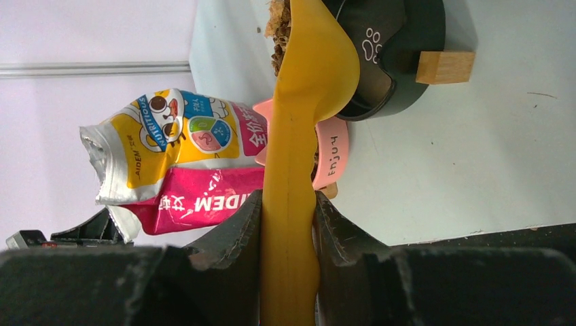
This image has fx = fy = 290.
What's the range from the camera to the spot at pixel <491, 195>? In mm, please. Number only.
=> 215
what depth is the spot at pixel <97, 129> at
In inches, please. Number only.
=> 13.8
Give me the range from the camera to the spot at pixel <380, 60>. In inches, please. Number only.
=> 7.5
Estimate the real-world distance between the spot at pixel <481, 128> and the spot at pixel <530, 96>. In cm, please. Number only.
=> 3.6
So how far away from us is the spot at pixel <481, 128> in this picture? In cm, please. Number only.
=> 21.3
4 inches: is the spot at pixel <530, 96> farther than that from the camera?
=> Yes
